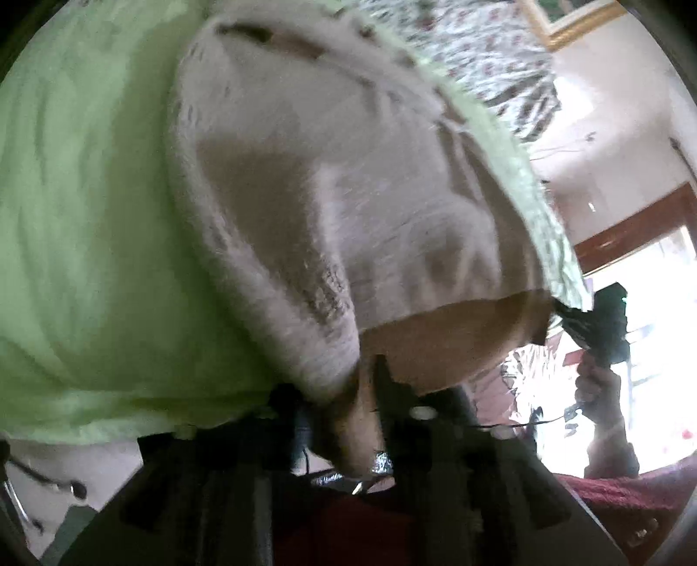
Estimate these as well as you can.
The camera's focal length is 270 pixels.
What's the distance to the spot at x=285, y=289 from the camera position?
About 110 millimeters
What is the distance between the camera and the spot at x=555, y=264?
About 404 millimeters
Tell me if the spot at x=370, y=301 is nearer to the camera than 340 millimeters. Write 1 for yes and 0 for no.
1
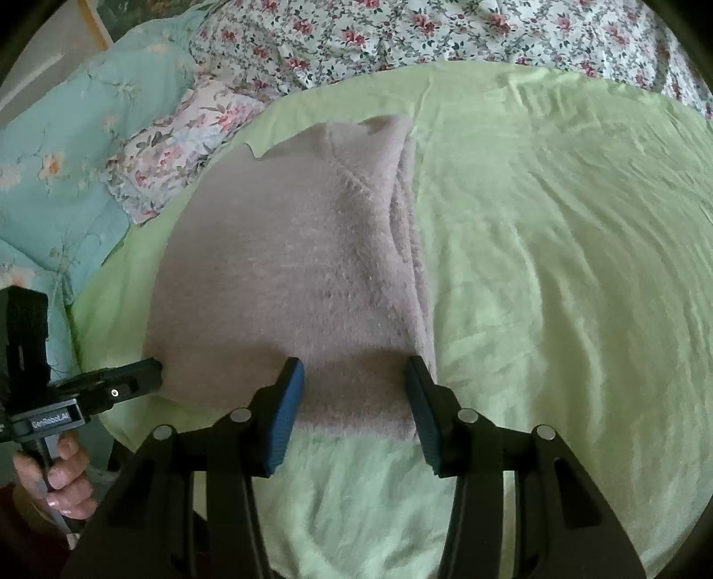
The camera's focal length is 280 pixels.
What's the distance to the spot at x=522, y=133 from the camera position?
About 233 millimeters
What is the distance between the camera and the spot at x=252, y=392?
About 132 millimeters
Tell me if the spot at x=417, y=342 is nearer to the camera than 50 millimeters. Write 1 for yes and 0 for no.
0
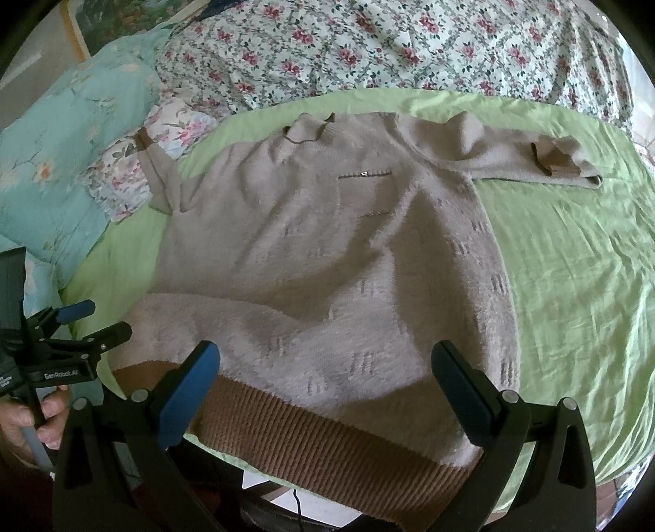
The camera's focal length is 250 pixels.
What's the distance to the spot at x=262, y=392 from the camera position?
About 200 millimeters
What is the distance between the camera and the spot at x=289, y=424?
About 179 millimeters
Tell me if the spot at x=281, y=256 is nearer to the camera than 140 millimeters. Write 1 for yes and 0 for no.
0
